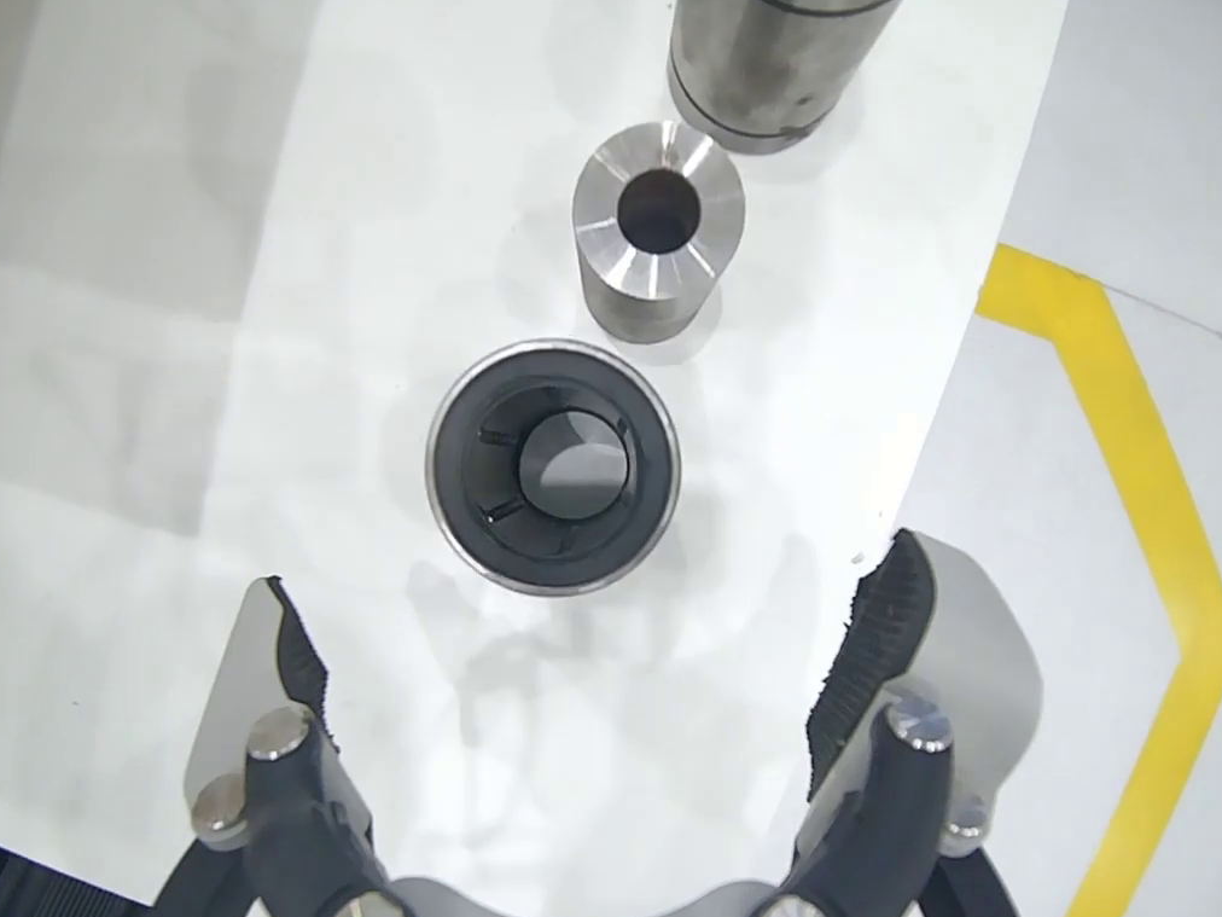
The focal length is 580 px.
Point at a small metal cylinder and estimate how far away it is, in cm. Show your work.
Pixel: (661, 197)
Edge pixels: (574, 232), (742, 232)
Size in pixels = 742 - 574 = 168 px
Actual size: about 3.7 cm
Depth = focal length * actual size / size in pixels = 580 * 3.7 / 168 = 12.8 cm
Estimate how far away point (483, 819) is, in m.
0.199
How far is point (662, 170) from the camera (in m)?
0.122
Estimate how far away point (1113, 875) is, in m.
0.816
